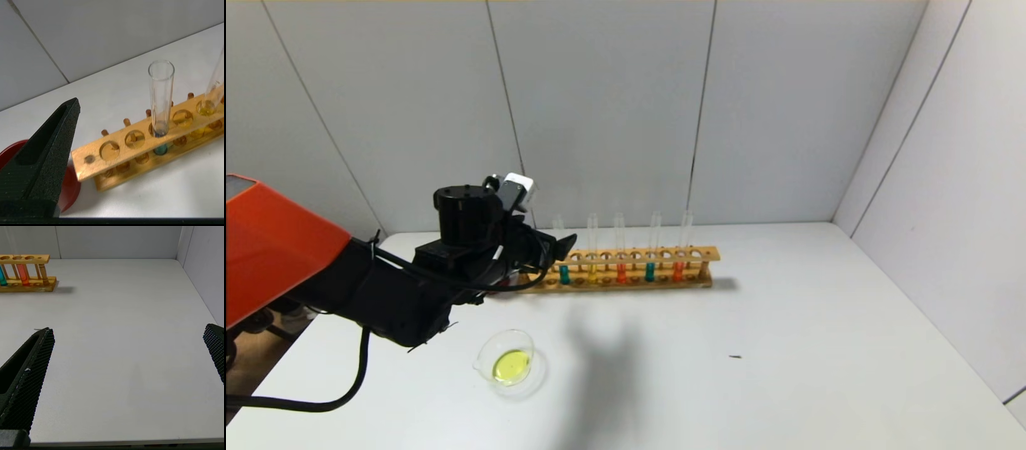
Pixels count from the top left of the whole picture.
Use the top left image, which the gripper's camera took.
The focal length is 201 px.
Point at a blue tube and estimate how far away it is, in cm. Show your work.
Pixel: (161, 93)
Edges: (150, 98), (171, 98)
Size in pixels = 171 − 150 = 21 px
Actual size ≈ 1.7 cm
Distance from the camera = focal length × actual size / size in pixels = 201 × 1.7 / 21 = 16.3 cm
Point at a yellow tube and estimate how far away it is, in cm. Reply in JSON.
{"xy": [223, 70], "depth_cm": 17.2}
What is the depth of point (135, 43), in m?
0.38
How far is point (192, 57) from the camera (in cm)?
38.1
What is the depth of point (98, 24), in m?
0.32
